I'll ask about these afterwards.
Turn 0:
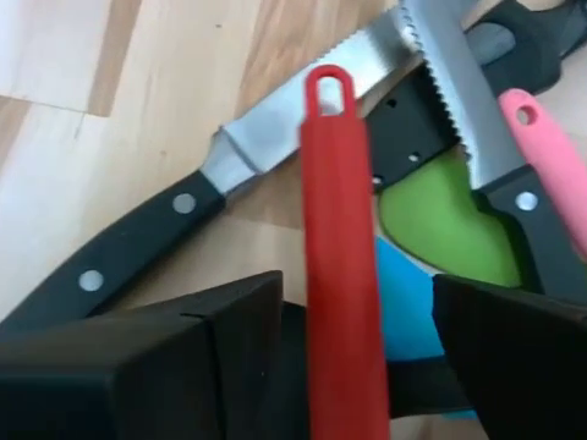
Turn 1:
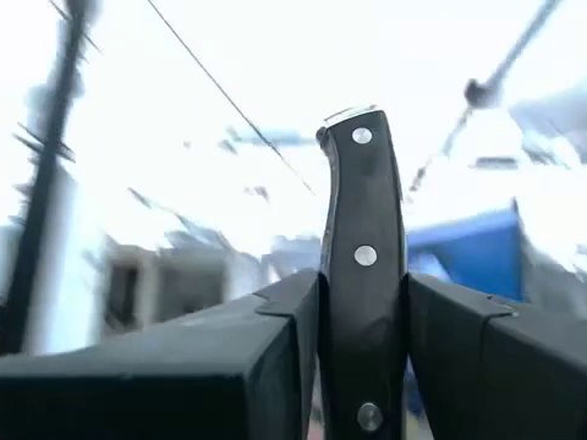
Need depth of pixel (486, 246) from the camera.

around 28.2 inches

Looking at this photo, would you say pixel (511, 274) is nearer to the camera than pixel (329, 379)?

no

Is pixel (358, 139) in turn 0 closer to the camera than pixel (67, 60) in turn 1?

yes

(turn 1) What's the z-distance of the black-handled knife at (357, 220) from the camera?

around 4.2 inches

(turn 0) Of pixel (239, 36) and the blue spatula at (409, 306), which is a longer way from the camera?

pixel (239, 36)

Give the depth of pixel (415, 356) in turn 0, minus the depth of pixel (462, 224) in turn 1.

-25.9 inches

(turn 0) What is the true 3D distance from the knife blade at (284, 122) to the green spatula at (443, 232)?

around 2.6 inches

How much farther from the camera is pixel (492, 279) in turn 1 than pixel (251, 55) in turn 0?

21.5 inches

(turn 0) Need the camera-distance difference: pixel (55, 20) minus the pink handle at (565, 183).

around 0.9 inches

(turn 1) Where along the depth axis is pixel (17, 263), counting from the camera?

around 16.7 inches

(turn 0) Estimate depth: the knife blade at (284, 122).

around 5.3 inches

